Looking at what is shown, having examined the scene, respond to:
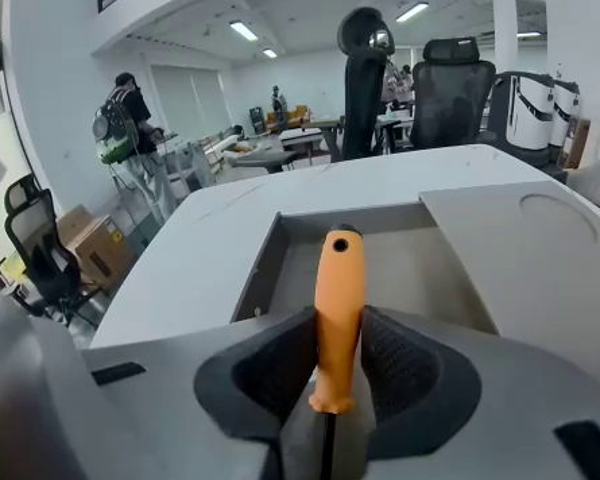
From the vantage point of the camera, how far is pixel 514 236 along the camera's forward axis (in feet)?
0.35

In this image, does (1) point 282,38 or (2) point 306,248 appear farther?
(1) point 282,38

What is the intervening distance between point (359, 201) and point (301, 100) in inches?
262.25

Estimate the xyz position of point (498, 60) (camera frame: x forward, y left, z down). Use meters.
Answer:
(1.145, -2.361, -2.207)

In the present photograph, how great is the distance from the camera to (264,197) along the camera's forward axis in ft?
1.12

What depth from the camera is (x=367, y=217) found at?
20.8 cm

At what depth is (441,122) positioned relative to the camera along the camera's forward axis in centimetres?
91.2

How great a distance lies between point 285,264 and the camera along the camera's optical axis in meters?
0.21

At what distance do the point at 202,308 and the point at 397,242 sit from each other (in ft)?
0.69

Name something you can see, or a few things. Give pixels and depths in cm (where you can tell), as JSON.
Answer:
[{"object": "orange-handled screwdriver", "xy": [339, 313]}, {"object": "open grey container", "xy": [302, 262], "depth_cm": 21.0}]

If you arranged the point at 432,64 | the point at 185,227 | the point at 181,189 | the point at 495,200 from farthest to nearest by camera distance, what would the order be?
the point at 181,189
the point at 432,64
the point at 185,227
the point at 495,200

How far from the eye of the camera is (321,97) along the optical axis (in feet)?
17.41

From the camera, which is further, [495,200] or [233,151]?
[233,151]

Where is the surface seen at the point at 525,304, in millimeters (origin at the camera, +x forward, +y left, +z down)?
(75, -130, 45)

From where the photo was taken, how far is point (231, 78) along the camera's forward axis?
5089 mm

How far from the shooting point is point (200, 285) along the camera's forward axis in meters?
0.23

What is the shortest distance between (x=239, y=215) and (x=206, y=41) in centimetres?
540.6

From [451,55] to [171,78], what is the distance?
203.68 inches
